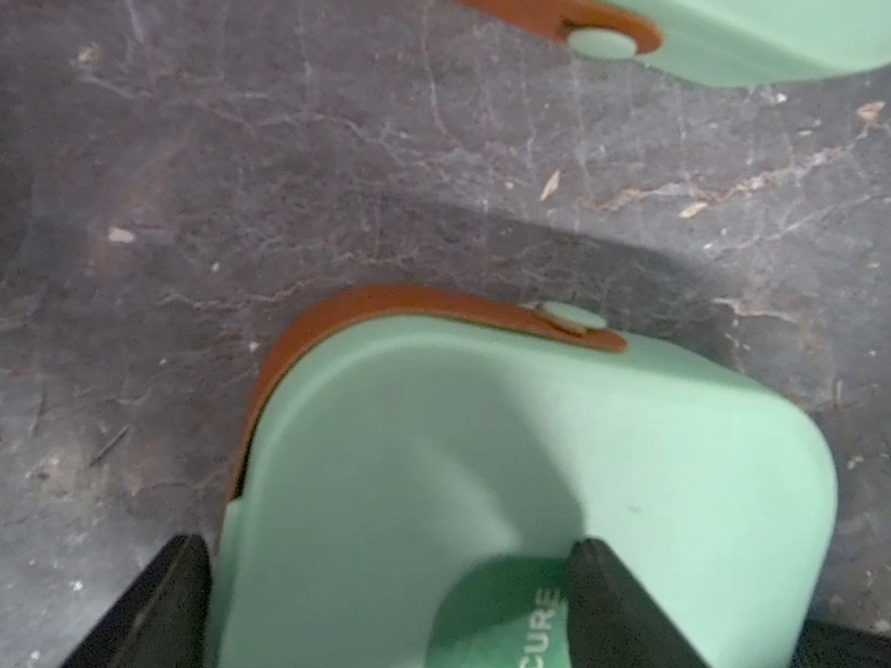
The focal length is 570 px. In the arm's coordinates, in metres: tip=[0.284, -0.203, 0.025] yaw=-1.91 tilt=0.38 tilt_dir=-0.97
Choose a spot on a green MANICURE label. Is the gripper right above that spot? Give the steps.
Green MANICURE label: pixel (478, 638)
Spot straight below the gripper: (382, 575)
Offset right in the image ~ 0.014 m
Offset up in the image ~ -0.008 m
Image right, in the arm's axes = (cos(yaw), sin(yaw)) = (cos(-1.91), sin(-1.91)) = (-0.333, -0.943)
Image up, in the arm's axes = (-sin(yaw), cos(yaw)) = (0.943, -0.333)
Move = offset right * image right + offset up * image up = 0.014 * (-0.333, -0.943) + (-0.008) * (0.943, -0.333) = (-0.012, -0.011) m
New position = tip + move = (0.284, -0.203) + (-0.012, -0.011) = (0.272, -0.214) m
Length of the move = sqrt((-0.012)**2 + (-0.011)**2) = 0.016 m
Lined up (within 0.02 m)? 0.016 < 0.02, so yes
